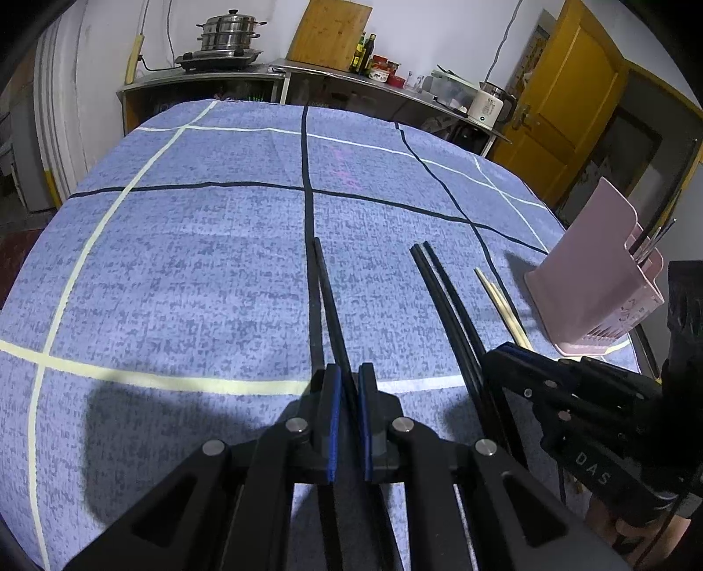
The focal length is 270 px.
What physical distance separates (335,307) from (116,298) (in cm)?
12.9

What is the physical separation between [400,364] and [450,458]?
0.075 meters

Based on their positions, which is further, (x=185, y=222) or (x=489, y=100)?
(x=489, y=100)

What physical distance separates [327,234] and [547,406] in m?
0.170

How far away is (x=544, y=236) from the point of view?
0.333m

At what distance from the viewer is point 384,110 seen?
118.7 centimetres

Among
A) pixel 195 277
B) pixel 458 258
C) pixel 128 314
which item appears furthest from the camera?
pixel 458 258

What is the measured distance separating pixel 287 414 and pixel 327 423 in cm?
3.6

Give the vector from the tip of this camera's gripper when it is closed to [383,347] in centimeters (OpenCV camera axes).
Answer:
(2.0, -1.0, 1.3)

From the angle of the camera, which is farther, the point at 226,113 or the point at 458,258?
the point at 226,113

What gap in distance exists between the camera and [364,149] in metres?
0.304

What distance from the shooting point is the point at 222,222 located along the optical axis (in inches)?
6.45

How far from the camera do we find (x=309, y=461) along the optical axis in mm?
68

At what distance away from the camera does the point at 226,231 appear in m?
0.160

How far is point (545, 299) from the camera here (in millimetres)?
209

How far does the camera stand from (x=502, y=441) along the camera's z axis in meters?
0.125

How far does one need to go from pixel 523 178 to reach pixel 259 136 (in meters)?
1.715

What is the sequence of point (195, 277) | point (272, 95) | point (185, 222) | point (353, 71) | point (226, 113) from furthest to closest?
1. point (353, 71)
2. point (272, 95)
3. point (226, 113)
4. point (185, 222)
5. point (195, 277)

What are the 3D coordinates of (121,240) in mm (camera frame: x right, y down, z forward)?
(-152, -41, 131)

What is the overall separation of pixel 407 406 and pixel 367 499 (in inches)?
2.01

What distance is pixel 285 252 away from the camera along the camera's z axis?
164mm

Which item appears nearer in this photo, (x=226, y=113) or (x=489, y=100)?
(x=226, y=113)

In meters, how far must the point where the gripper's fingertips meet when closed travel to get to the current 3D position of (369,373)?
0.021

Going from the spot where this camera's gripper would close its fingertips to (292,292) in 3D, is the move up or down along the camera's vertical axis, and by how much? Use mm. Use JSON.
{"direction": "up", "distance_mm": 40}

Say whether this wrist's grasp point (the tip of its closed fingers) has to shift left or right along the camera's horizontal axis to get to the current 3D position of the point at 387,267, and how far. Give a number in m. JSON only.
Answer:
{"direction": "right", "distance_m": 0.027}

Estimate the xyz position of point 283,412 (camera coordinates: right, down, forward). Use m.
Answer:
(-0.028, 0.049, 0.110)

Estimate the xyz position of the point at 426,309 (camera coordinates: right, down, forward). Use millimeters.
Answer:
(51, 5, 169)
